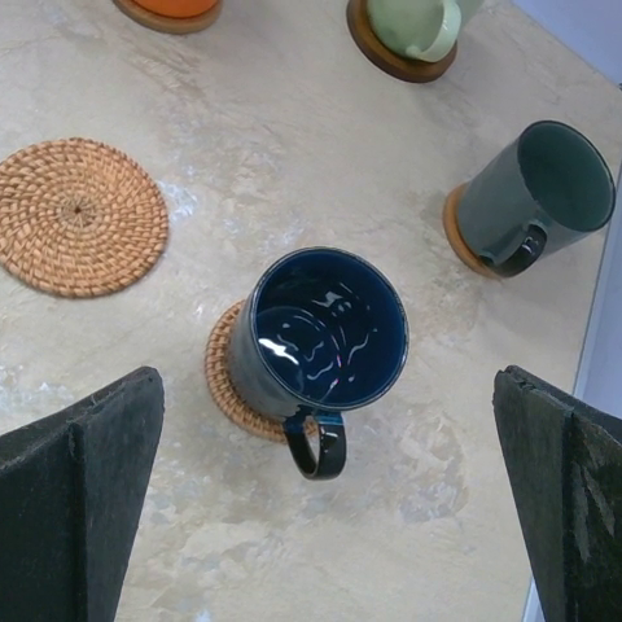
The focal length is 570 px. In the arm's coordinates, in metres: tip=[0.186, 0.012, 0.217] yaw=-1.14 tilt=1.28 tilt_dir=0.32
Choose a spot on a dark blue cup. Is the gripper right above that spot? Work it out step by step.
Dark blue cup: pixel (318, 346)
Spot straight below the gripper: (206, 463)
Gap right in the image ≈ 0.065 m
Gap up in the image ≈ 0.077 m
Image right, in the arm's axes = (cos(yaw), sin(yaw)) = (cos(-1.14), sin(-1.14)) = (0.418, -0.909)
Image up, in the arm's axes = (-sin(yaw), cos(yaw)) = (0.909, 0.418)
Move = gap right · image right + gap up · image up = 0.065 · (0.418, -0.909) + 0.077 · (0.909, 0.418) = (0.097, -0.027) m
Goal = tip + move = (0.186, 0.012) + (0.097, -0.027) = (0.283, -0.015) m
Distance to move = √(0.097² + (-0.027)²) = 0.101 m
Lined up (within 0.02 m)? 0.101 ≥ 0.02, so no
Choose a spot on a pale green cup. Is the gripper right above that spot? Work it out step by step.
Pale green cup: pixel (417, 26)
Spot straight below the gripper: (206, 463)
Gap right in the image ≈ 0.135 m
Gap up in the image ≈ 0.345 m
Image right, in the arm's axes = (cos(yaw), sin(yaw)) = (cos(-1.14), sin(-1.14)) = (0.418, -0.909)
Image up, in the arm's axes = (-sin(yaw), cos(yaw)) = (0.909, 0.418)
Move = gap right · image right + gap up · image up = 0.135 · (0.418, -0.909) + 0.345 · (0.909, 0.418) = (0.370, 0.021) m
Goal = tip + move = (0.186, 0.012) + (0.370, 0.021) = (0.556, 0.033) m
Distance to move = √(0.370² + 0.021²) = 0.371 m
Lined up (within 0.02 m)? 0.371 ≥ 0.02, so no
